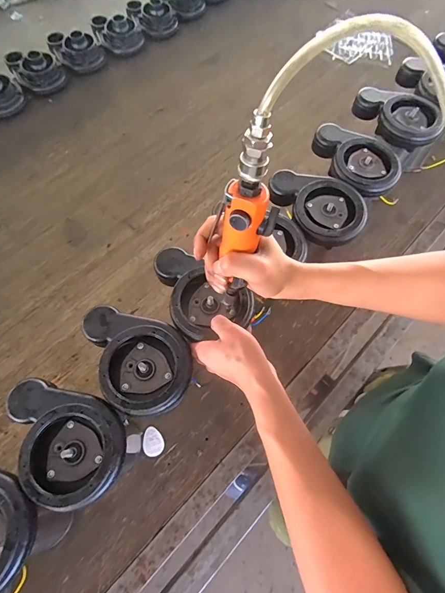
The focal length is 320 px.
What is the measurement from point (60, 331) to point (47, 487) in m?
0.32

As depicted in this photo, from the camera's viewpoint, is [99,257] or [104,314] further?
[99,257]

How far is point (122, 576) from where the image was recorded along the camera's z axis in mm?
478

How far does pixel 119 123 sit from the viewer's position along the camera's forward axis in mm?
871

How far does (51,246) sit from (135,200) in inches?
8.41

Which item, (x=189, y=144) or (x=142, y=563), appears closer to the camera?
(x=142, y=563)

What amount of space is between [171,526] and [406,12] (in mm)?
1731

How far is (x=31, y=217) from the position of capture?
2.439 feet

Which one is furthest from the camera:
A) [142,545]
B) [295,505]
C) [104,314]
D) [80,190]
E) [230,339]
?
[80,190]

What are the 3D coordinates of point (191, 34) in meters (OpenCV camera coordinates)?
(-0.097, -0.815, 1.022)

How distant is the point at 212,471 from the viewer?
1.759 feet

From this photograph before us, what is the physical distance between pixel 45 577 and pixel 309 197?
716 mm

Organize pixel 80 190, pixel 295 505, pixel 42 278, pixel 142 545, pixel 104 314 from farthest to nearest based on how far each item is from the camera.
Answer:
pixel 80 190 > pixel 42 278 > pixel 142 545 > pixel 104 314 > pixel 295 505

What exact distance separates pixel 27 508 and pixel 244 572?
1.08 meters

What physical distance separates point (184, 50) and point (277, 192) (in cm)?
74.6

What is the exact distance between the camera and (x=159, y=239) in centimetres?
72.3

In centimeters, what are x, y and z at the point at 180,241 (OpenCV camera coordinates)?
(-9.2, -12.1, 72.0)

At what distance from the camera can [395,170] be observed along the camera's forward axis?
0.57 metres

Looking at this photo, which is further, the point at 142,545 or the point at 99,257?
the point at 99,257

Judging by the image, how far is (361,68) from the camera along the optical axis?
3.121 ft

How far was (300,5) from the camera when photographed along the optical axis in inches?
42.72

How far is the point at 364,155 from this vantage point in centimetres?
57.7

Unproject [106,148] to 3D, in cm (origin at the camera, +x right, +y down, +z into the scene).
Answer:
(-29.6, -37.9, 83.9)
